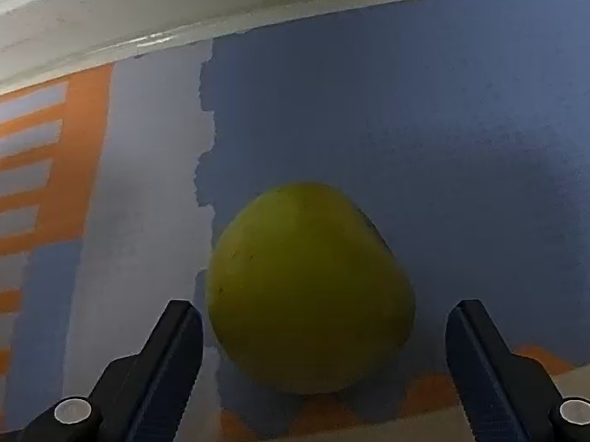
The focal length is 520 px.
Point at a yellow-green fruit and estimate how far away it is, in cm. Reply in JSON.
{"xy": [308, 292], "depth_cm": 10.1}
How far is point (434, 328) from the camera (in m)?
0.13
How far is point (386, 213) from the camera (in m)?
0.16
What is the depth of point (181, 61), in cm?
23.0
